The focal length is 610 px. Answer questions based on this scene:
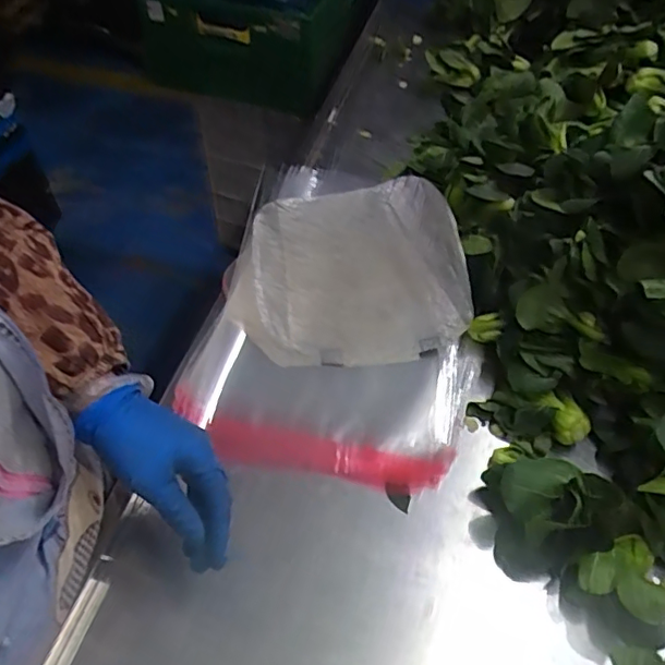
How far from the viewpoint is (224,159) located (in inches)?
64.51

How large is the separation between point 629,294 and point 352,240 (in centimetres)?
31.5

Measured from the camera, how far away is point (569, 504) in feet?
1.60

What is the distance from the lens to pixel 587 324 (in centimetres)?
58.4

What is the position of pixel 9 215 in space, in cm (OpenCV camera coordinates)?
(-23.7, -8.6, 44.6)

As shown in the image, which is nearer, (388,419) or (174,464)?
(174,464)

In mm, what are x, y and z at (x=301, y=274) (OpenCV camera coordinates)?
(-35, -65, 683)

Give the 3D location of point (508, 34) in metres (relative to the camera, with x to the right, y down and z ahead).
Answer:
(0.272, -0.461, 0.940)

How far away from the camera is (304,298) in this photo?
662mm

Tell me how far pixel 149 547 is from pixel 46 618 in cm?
13.1

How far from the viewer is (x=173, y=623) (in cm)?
48.1

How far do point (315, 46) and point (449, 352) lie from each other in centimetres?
75.4

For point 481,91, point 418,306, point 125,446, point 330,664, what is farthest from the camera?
point 481,91

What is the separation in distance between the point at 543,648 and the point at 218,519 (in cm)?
27.3

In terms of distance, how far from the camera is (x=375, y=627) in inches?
18.69

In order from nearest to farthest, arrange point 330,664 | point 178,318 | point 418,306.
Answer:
point 330,664
point 418,306
point 178,318

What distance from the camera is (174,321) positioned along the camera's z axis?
1791mm

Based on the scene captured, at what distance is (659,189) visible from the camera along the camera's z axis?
51.7 cm

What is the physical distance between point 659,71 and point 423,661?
2.674 feet

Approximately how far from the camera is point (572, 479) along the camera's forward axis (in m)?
0.49

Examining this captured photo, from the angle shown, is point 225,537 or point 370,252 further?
point 370,252

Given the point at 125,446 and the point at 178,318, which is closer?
the point at 125,446

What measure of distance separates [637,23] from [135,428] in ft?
2.92
